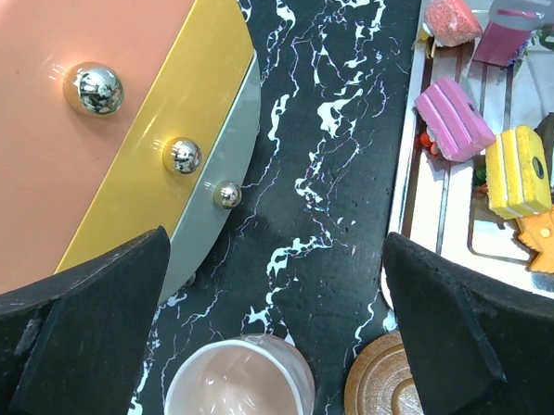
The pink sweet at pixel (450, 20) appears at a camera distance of 30.8 centimetres.
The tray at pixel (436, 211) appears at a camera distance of 30.7 centimetres.
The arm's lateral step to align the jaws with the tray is 13.5 centimetres to the right.
